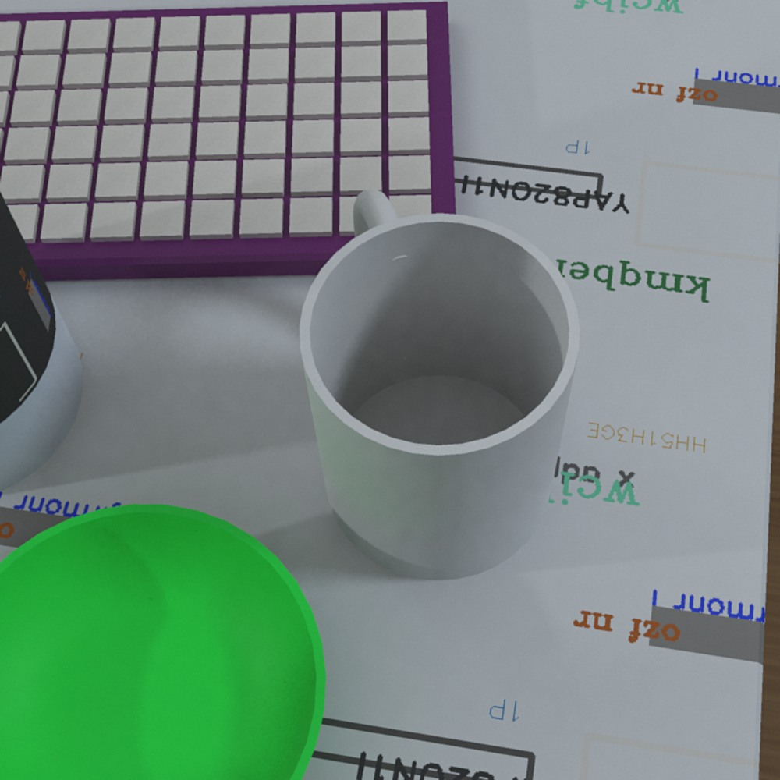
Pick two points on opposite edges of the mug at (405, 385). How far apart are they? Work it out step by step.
Actual span ≈ 7.8 cm
Edge pixels: (304, 365), (564, 417)
Span in pixels = √((564 − 304)² + (417 − 365)²) = 265 px
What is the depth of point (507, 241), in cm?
39.0
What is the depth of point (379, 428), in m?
0.468
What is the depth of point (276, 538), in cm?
45.4
